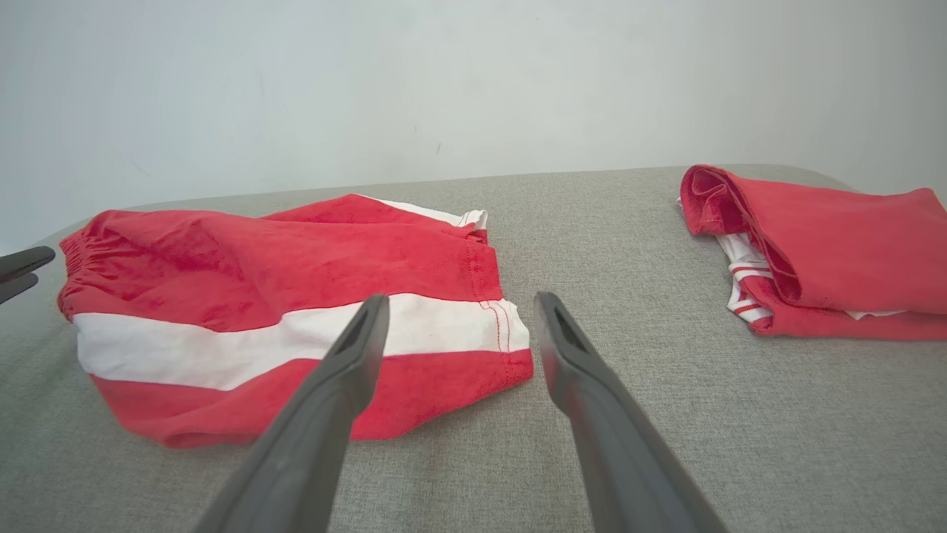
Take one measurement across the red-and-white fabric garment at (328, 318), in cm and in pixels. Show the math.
True span ≈ 24.3 cm
Edges: (78, 336), (515, 306)
Span in the image = √((515 - 78)² + (336 - 306)²) = 438 px
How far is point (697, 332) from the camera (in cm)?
20.7
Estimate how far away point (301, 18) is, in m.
0.51
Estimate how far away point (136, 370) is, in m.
0.19
